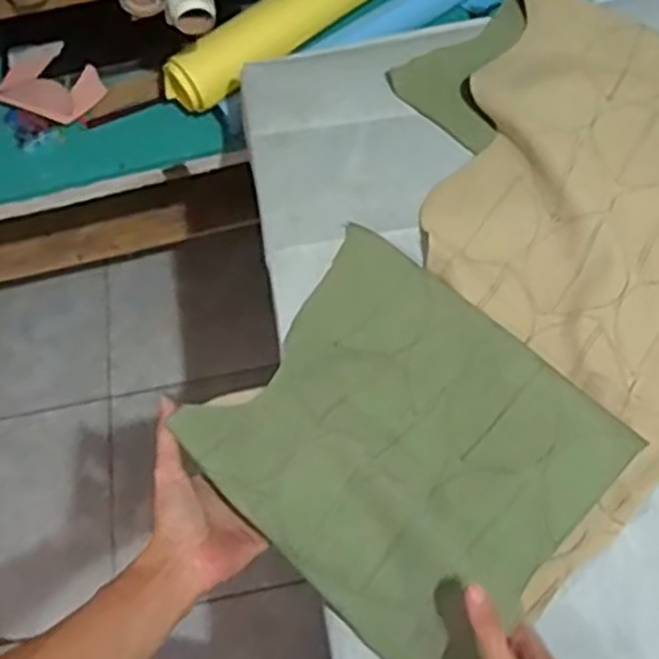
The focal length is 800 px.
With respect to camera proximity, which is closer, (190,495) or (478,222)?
(190,495)

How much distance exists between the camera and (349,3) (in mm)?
1122

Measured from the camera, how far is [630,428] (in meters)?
0.714

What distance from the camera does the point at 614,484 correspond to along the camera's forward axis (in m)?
0.730

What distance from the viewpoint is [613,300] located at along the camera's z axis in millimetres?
785

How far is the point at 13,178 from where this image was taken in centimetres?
111.8

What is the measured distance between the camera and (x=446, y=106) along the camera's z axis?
0.909 m

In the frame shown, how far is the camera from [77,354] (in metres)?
1.696

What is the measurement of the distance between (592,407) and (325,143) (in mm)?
409

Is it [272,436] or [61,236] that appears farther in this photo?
[61,236]

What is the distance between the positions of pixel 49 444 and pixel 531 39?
3.954 feet

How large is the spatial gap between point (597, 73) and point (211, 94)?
0.502 m

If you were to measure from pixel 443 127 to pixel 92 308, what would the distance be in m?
1.042

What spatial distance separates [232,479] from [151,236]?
3.100 feet

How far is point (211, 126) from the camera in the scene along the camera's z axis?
3.583 ft

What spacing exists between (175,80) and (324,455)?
608mm

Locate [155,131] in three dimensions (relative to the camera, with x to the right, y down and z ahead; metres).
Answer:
(-0.243, -0.279, 1.121)

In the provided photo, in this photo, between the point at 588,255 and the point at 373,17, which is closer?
the point at 588,255

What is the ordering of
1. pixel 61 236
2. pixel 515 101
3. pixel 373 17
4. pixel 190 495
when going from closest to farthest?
pixel 190 495 → pixel 515 101 → pixel 373 17 → pixel 61 236

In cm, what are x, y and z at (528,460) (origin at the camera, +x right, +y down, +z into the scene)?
(17.8, 11.5, 72.5)

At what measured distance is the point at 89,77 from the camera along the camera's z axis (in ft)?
3.803

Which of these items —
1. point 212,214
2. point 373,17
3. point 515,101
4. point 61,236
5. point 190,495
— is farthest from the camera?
point 212,214

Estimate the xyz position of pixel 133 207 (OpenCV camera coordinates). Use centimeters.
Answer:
(-39.9, -25.3, 164.9)
